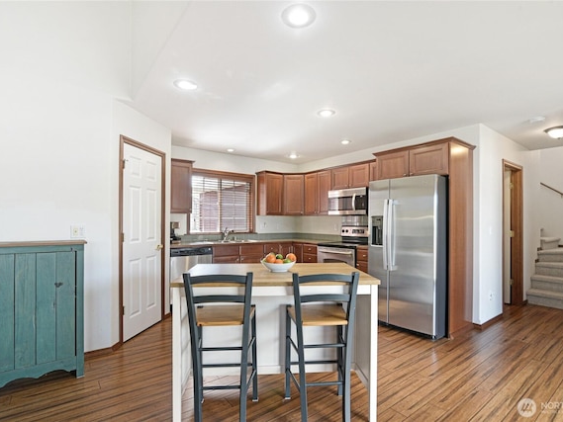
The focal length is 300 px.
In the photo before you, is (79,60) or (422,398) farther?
(79,60)

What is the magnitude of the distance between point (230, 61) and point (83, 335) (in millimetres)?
2623

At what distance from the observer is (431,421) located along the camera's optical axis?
1992 mm

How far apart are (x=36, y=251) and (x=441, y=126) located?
4397mm

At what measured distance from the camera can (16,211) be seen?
264 cm

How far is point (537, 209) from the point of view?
16.6 feet

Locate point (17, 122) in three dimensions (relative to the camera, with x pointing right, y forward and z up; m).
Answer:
(-2.24, 2.65, 0.76)

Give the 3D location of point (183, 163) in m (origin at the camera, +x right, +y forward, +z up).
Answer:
(-1.53, 4.80, 0.75)

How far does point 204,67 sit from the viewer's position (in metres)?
2.44

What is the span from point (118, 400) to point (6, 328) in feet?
3.34

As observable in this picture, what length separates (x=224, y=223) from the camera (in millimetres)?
5746

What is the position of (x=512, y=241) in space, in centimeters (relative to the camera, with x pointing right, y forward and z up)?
(373, 475, -49)

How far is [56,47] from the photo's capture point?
2.81 m

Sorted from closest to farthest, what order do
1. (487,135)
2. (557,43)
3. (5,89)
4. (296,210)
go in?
(557,43) < (5,89) < (487,135) < (296,210)

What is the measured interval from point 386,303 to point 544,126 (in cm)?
301

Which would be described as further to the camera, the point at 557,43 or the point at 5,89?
the point at 5,89

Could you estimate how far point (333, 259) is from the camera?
16.1 ft

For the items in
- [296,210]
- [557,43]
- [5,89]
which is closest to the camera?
[557,43]

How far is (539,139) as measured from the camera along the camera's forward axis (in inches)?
170

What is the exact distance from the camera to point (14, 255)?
7.82 feet

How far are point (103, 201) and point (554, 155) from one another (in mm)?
8337

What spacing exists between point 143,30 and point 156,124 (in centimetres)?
120

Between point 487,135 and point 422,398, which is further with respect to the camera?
point 487,135
